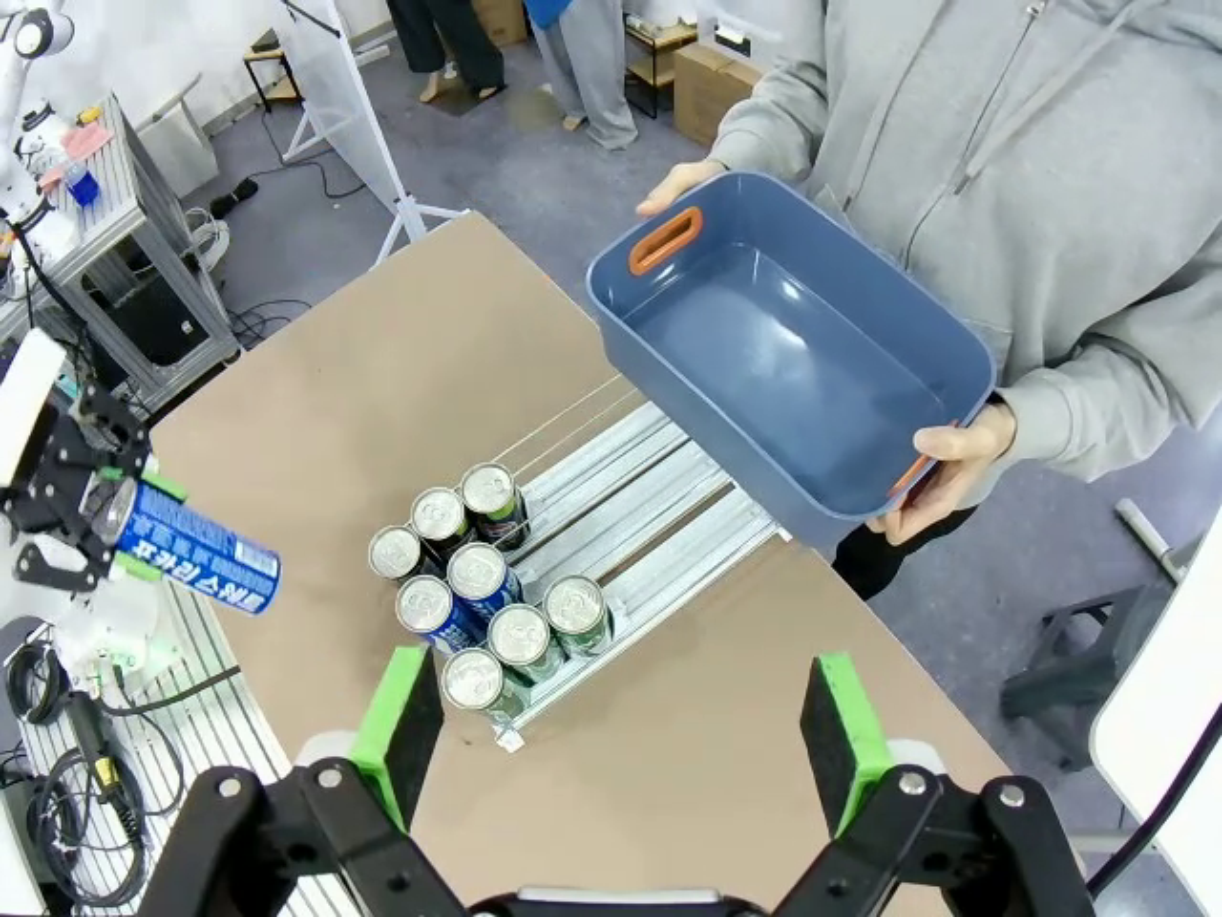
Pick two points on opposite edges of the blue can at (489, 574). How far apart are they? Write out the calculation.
Actual span ~ 5.0 cm
Opposite edges: (459, 596), (506, 563)
Apparent span = sqrt((506 - 459)**2 + (596 - 563)**2) = 57 px
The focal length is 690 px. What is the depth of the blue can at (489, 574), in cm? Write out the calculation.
Depth = focal length * actual span / apparent span = 690 * 5.0 / 57 = 60.5 cm
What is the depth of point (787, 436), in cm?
55.2
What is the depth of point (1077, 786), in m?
1.329
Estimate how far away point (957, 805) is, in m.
0.089
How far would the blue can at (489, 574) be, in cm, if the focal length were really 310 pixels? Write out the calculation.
Depth = focal length * actual span / apparent span = 310 * 5.0 / 57 = 27.2 cm
